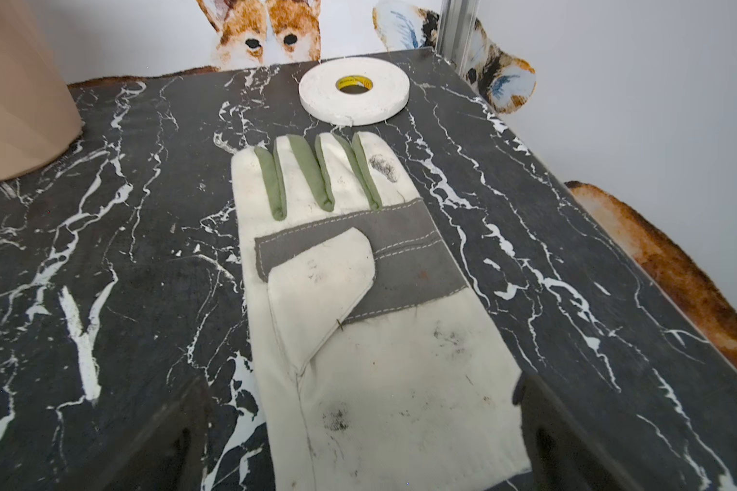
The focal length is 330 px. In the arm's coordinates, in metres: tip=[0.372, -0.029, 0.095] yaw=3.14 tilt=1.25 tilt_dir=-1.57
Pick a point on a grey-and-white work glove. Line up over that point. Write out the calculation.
Grey-and-white work glove: pixel (385, 366)
Where the gripper would land: (365, 451)
Error right in the picture ≈ 0.011 m
Error up in the picture ≈ 0.035 m
Picture right, in the arm's axes = (cos(yaw), sin(yaw)) = (cos(3.14), sin(3.14)) = (-1.000, 0.002)
Picture up, in the arm's axes = (-sin(yaw), cos(yaw)) = (-0.002, -1.000)
Move = error right × picture right + error up × picture up = 0.011 × (-1.000, 0.002) + 0.035 × (-0.002, -1.000) = (-0.011, -0.035) m
Goal = tip + move = (0.372, -0.029) + (-0.011, -0.035) = (0.361, -0.064) m
Length of the move = √((-0.011)² + (-0.035)²) = 0.037 m
Already lined up (within 0.02 m)? 0.037 ≥ 0.02, so no
